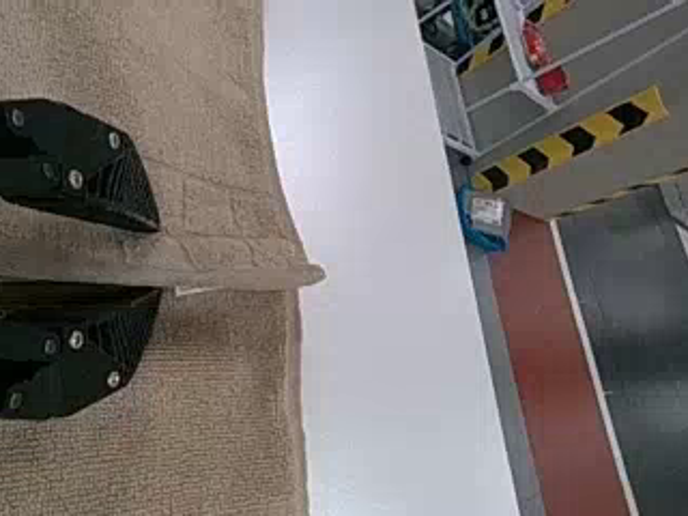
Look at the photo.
Question: The spot at pixel (510, 413) is further than the spot at pixel (433, 428) by how much? Roughly is fine. Use a full sentence.
Answer: Depth-wise, the spot at pixel (510, 413) exceeds the spot at pixel (433, 428) by 5 ft.

Question: Guess how far the spot at pixel (540, 228) is from the lens. Roughly is fine. Use a full sentence.
Answer: The z-distance from the camera to the spot at pixel (540, 228) is 9 ft.

Question: Which is further off, the spot at pixel (551, 24) or the spot at pixel (136, 248)? Use a full sentence.
Answer: Of the spot at pixel (551, 24) and the spot at pixel (136, 248), the more remote from the camera is the spot at pixel (551, 24).

Question: Are the camera and the spot at pixel (568, 269) more than 5.8 ft apart? Answer yes or no.
Answer: Yes.

Question: Is the spot at pixel (542, 175) in excess of 20 ft from the lens? Answer yes or no.
Answer: No.

Question: From the spot at pixel (540, 228), how far is the spot at pixel (510, 413)? Roughly is fine. Use a full sentence.
Answer: The distance from the spot at pixel (540, 228) to the spot at pixel (510, 413) is 4 ft.

